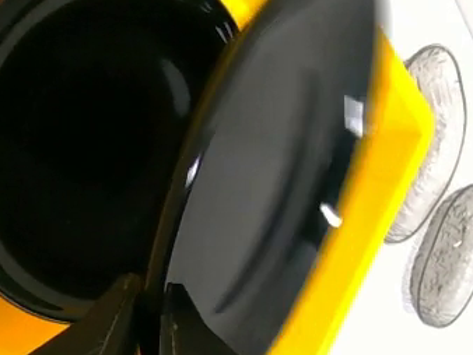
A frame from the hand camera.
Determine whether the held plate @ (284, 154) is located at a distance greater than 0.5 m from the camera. nope
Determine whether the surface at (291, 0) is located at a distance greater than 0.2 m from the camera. nope
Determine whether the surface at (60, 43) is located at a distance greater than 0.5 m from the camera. nope
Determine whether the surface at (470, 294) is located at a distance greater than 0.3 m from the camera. yep
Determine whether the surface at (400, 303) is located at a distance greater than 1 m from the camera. nope
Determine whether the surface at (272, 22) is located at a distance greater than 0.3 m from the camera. nope
